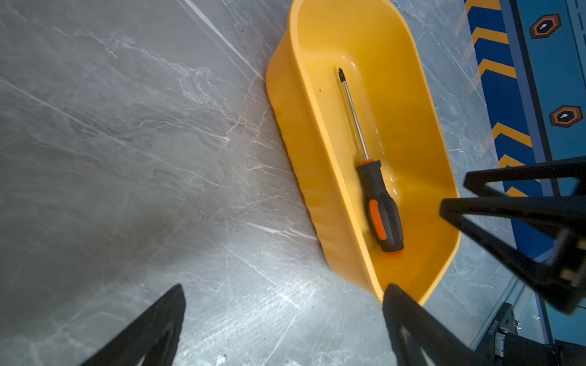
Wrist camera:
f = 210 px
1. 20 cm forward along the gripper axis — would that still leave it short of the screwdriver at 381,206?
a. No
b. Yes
a.
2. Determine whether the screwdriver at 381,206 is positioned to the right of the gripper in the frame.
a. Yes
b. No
a.
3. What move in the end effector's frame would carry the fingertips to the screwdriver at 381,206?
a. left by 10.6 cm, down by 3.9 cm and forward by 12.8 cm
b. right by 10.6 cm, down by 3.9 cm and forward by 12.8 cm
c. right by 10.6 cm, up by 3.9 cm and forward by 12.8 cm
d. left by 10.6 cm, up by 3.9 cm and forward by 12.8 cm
b.
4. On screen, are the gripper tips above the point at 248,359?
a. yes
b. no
a.
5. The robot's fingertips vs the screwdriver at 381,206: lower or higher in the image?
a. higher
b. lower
b.
